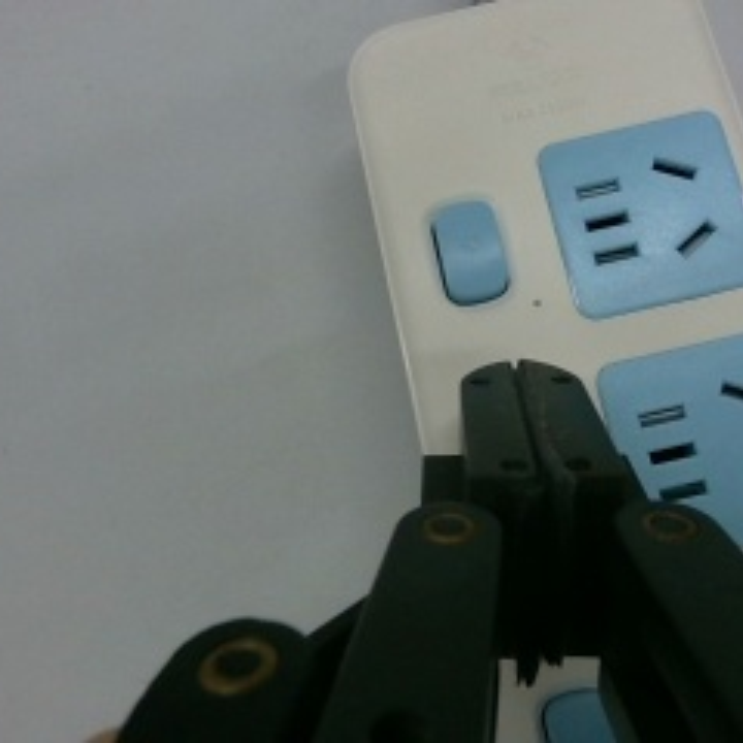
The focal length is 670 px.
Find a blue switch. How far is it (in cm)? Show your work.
Pixel: (469, 236)
Edge pixels: (458, 203), (483, 302)
Size in the image = √((483 - 458)² + (302 - 203)²) = 102 px
Physical size ≈ 1.9 cm
Distance = focal length · physical size / size in the image = 670 · 1.9 / 102 = 12.5 cm
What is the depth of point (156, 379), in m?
0.149
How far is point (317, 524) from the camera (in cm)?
14.0
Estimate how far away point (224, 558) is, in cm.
14.0
